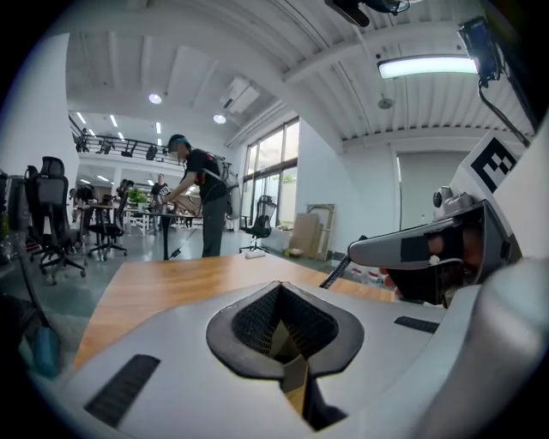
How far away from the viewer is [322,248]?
100.21 inches

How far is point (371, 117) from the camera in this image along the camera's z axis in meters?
1.56

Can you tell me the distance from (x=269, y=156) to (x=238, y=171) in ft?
5.58

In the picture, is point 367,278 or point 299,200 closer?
point 367,278

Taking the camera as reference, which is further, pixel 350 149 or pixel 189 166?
pixel 350 149

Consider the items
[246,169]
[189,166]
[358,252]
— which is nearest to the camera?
[358,252]

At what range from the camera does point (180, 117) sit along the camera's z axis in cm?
384.6

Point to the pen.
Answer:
(337,269)

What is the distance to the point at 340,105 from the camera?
149.8 cm

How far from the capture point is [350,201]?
2.41 metres

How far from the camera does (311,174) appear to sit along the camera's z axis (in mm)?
3072

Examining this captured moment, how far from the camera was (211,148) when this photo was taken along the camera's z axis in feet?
17.81

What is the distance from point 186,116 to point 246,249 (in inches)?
238.87

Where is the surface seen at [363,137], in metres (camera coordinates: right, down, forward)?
(1.766, -1.652, 2.107)

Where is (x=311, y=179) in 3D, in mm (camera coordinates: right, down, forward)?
(862, -954, 3062)

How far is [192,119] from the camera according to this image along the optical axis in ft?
13.82

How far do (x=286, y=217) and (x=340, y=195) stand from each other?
6.054 ft

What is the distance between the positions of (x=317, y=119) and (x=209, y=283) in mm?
2414
